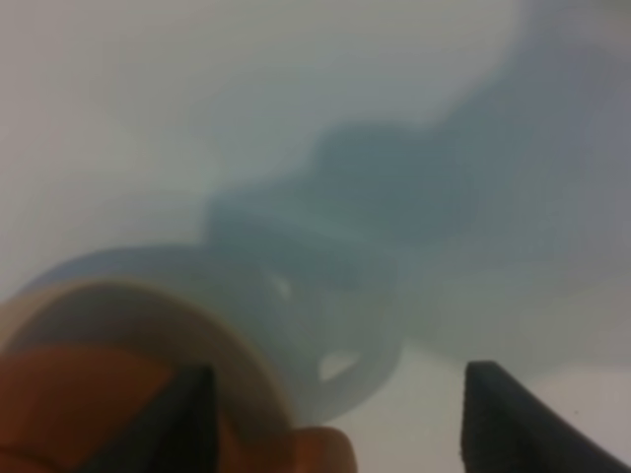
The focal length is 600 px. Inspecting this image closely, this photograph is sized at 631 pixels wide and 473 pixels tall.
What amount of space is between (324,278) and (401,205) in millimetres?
31

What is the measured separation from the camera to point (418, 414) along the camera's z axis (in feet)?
0.571

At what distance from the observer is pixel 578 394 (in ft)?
0.555

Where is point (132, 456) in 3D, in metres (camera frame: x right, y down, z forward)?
(-0.027, 0.032, 0.088)

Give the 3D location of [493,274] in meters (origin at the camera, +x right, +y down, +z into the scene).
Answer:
(0.050, 0.010, 0.171)

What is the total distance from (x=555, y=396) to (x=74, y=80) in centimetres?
16.6

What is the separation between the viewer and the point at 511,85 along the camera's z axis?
169mm

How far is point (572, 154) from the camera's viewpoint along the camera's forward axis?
16.8 centimetres

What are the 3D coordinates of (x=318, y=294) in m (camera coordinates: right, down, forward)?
(0.000, 0.017, 0.176)

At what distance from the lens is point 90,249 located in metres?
0.180

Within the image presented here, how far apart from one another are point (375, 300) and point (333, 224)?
0.025 metres

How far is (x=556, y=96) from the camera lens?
16.8 cm

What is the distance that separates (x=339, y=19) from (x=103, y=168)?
0.269 feet

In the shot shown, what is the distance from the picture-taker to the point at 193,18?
6.95 inches

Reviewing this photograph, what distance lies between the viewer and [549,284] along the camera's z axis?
0.170m

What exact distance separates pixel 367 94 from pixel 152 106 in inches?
2.49

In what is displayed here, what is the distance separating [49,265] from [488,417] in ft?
0.439

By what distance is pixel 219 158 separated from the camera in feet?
0.579
